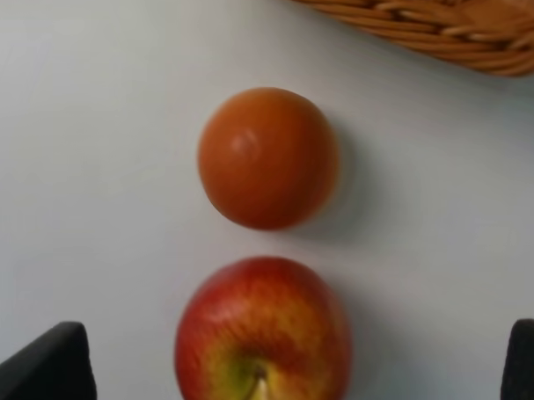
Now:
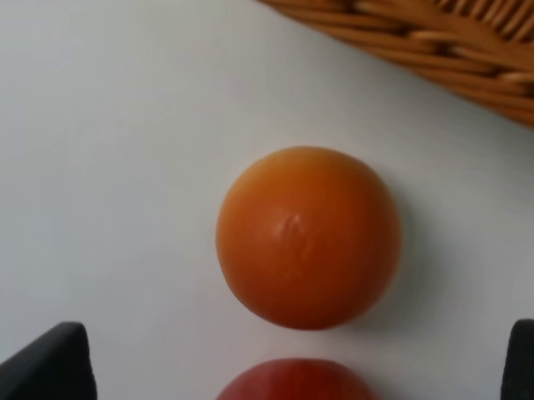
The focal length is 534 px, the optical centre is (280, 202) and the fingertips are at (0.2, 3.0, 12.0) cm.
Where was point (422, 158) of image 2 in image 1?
[363, 100]
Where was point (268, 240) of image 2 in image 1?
[233, 157]
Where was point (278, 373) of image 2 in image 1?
[241, 264]
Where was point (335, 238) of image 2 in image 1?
[281, 152]
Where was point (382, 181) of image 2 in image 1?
[325, 116]
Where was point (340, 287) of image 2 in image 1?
[285, 188]
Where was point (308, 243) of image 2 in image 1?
[261, 157]
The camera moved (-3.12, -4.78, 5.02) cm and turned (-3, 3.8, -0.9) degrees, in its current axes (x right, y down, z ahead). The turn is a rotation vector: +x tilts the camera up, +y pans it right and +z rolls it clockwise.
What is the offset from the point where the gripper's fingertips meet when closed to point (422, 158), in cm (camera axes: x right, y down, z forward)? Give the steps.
Same point in image 1: (363, 100)
Lens distortion: small
Without the rotation = (363, 100) rotated by (3, -3.8, 0.9) degrees = (330, 73)
Parallax in x = 330 - 422 = -92 px
Pixels from centre = 330 - 280 = 50 px
Depth = (focal length * move right - pixels from centre * move ahead) / parallax = (534 * (-3.12) - 50 * 5.02) / (-92) = (-1666.08 - 251) / (-92) = -1917.08 / (-92) = 20.8 cm
Right of the camera = (x - centre x) * depth / focal length = (422 - 280) * 20.8 / 534 = 5.5 cm
Down from the camera = (y - centre y) * depth / focal length = (158 - 202) * 20.8 / 534 = -1.7 cm
Offset = (right, down, depth) - fingertips = (5.5, -1.7, 20.8) - (0.2, 3.0, 12.0) = (5.3, -4.7, 8.8) cm
Between the fingers? no
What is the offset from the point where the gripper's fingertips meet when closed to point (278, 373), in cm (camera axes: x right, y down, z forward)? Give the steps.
Same point in image 1: (241, 264)
Lens distortion: small
Without the rotation = (241, 264) rotated by (3, -3.8, 0.9) degrees = (205, 235)
Parallax in y = 235 - 373 = -138 px
Pixels from centre = 235 - 202 = 33 px
Depth = (focal length * move down - pixels from centre * move ahead) / parallax = (534 * (-4.78) - 33 * 5.02) / (-138) = (-2552.52 - 165.66) / (-138) = -2718.18 / (-138) = 19.7 cm
Right of the camera = (x - centre x) * depth / focal length = (278 - 280) * 19.7 / 534 = -0.1 cm
Down from the camera = (y - centre y) * depth / focal length = (373 - 202) * 19.7 / 534 = 6.3 cm
Offset = (right, down, depth) - fingertips = (-0.1, 6.3, 19.7) - (0.2, 3.0, 12.0) = (-0.3, 3.3, 7.7) cm
Between the fingers? no
